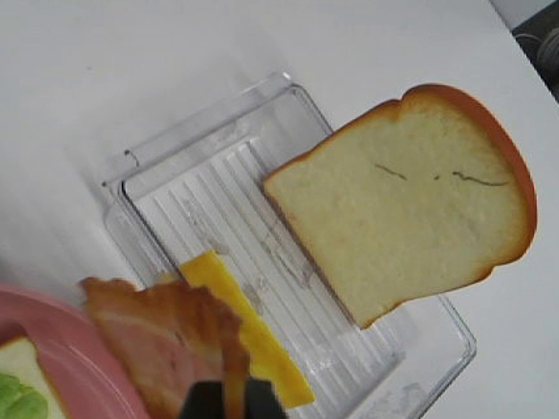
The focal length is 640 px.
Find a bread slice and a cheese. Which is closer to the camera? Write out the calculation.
Bread slice: at (407, 204), depth ≈ 32.9 cm
Cheese: at (271, 364), depth ≈ 28.2 cm
Comparison: 28.2 < 32.9
Closer: cheese
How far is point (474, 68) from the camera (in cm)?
51.4
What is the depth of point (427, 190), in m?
0.318
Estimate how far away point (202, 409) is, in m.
0.104
